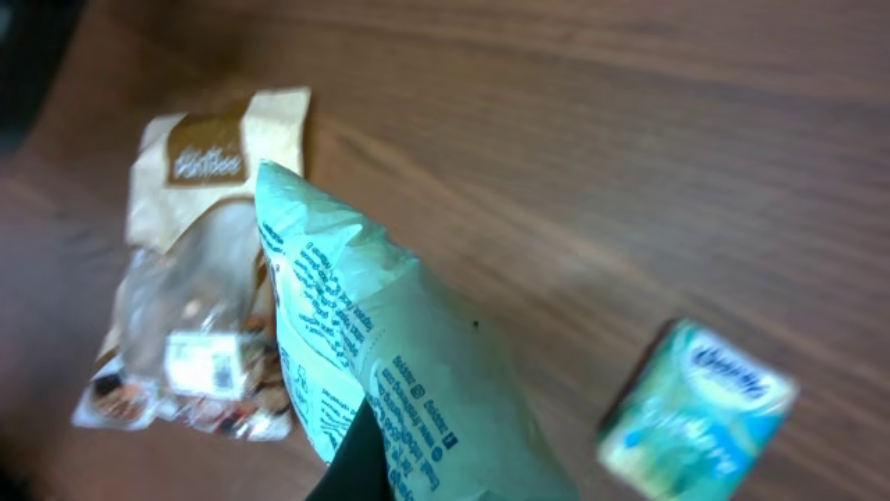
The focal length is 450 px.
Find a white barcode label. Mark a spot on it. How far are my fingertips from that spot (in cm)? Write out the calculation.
Where the fingertips would meet: at (439, 414), depth ≈ 9.5 cm
White barcode label: at (202, 359), depth ≈ 27.0 cm
Forward = object depth − fingertip depth = 27.0 − 9.5 = 17.5 cm
Right of the fingertips ≈ -14.3 cm
Down from the fingertips ≈ 3.2 cm
Straight-line distance = √(forward² + right² + down²) = √(17.5² + (-14.3)² + 3.2²) = 22.8 cm
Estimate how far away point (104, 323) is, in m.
0.352
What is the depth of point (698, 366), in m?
0.192
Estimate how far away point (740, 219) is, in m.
0.215
